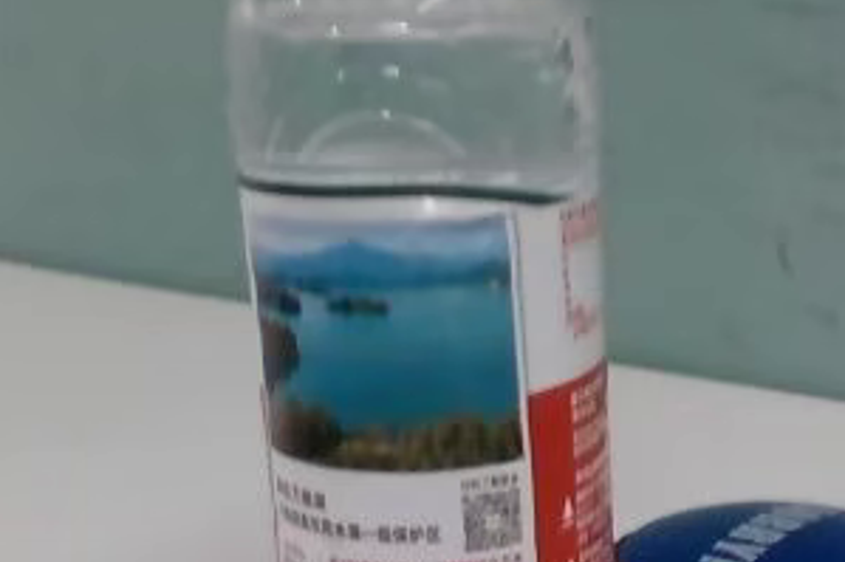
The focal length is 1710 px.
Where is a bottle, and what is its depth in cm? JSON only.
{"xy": [414, 94], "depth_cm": 26.8}
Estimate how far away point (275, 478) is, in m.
0.301
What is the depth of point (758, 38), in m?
0.562
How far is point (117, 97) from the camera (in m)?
0.791
